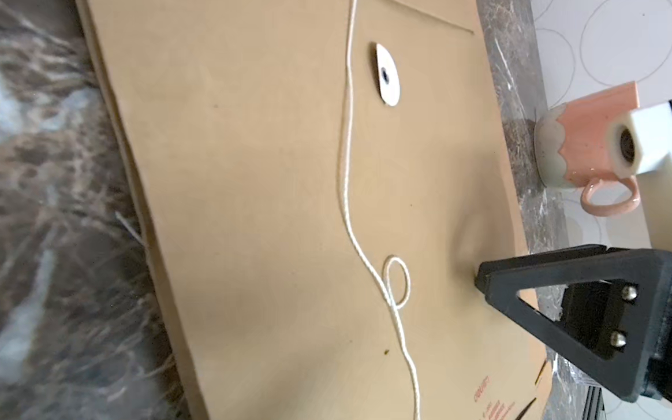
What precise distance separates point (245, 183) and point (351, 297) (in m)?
0.054

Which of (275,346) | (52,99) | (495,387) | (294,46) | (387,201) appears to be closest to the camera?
(52,99)

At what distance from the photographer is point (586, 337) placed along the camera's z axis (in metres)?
0.192

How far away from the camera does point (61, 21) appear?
0.094 metres

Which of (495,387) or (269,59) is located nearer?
(269,59)

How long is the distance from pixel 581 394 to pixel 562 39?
43.4 cm

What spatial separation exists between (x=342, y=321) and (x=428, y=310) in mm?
62

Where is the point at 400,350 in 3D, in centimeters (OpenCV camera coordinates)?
(2.7, 5.5, 15.6)

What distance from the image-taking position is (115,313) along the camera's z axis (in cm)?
9.0

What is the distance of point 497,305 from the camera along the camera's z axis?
18.8cm

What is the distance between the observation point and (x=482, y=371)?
0.212m

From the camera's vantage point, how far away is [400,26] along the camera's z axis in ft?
0.655

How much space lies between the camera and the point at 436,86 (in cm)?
22.0

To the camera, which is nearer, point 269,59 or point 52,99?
point 52,99

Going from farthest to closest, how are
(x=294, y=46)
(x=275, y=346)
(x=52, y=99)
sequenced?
(x=294, y=46) → (x=275, y=346) → (x=52, y=99)

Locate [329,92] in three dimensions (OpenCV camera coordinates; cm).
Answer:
(-0.1, -4.0, 14.9)

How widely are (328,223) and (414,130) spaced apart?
82 mm

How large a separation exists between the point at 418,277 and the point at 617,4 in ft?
1.660

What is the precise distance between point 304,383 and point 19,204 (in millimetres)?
79

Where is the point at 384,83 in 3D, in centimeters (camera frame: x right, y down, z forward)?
(2.3, -5.2, 17.7)

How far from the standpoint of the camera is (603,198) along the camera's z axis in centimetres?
35.8

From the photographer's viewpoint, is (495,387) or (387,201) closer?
(387,201)

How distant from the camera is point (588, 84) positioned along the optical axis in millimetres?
494
